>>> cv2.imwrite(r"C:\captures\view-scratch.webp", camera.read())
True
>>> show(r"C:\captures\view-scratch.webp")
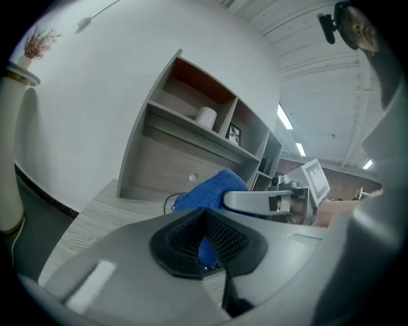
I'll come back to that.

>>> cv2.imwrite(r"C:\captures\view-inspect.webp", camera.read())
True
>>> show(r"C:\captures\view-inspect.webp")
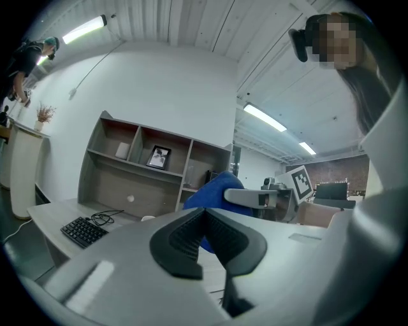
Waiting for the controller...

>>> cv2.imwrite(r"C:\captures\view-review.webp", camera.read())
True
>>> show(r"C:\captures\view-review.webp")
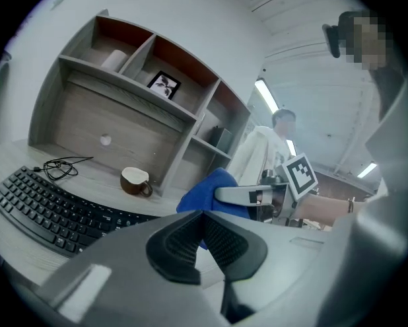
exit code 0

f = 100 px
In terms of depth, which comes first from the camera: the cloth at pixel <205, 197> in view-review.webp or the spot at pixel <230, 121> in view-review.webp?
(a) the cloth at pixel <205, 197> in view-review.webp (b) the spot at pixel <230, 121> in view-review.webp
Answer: a
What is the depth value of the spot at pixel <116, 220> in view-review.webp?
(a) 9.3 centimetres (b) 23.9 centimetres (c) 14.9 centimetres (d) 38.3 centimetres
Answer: c
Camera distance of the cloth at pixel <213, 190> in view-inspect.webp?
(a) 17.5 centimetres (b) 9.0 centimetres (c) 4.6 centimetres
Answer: a
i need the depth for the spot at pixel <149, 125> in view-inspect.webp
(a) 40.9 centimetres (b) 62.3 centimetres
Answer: b
